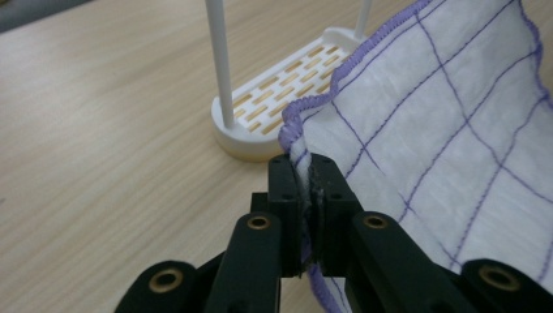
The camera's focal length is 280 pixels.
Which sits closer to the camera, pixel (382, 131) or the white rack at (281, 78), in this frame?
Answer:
It's pixel (382, 131).
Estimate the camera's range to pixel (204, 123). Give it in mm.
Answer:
It's 229 mm away.
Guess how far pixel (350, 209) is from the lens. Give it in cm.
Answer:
I'd say 7.5 cm.
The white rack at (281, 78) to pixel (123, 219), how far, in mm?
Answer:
It comes to 162 mm.
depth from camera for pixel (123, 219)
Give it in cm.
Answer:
About 18.1 cm from the camera.
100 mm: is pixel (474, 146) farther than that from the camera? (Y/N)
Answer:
Y
